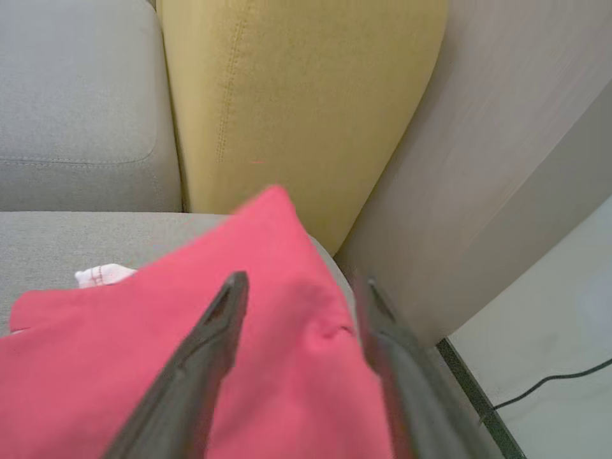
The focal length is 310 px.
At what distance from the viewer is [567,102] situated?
330 mm

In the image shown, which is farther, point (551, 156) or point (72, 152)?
point (72, 152)

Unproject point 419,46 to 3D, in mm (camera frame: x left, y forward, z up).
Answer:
(-138, 400, 222)

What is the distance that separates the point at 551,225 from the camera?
0.453 m

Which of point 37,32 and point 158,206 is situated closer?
point 158,206

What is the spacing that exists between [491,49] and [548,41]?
65 millimetres

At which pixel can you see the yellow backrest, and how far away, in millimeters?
[296, 96], 386 millimeters

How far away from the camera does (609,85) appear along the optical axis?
301 mm

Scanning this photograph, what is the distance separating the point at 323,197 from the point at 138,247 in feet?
0.949

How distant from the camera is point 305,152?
17.29 inches

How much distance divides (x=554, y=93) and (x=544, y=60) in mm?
39

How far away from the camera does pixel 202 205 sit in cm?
48.5

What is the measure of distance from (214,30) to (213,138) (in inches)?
4.69

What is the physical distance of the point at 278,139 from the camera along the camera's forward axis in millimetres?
416

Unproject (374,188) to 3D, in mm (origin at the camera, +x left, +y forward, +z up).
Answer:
(-124, 583, 74)

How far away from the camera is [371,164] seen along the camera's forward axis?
50.1 centimetres

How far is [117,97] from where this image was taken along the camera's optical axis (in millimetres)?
555

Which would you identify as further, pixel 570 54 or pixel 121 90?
pixel 121 90
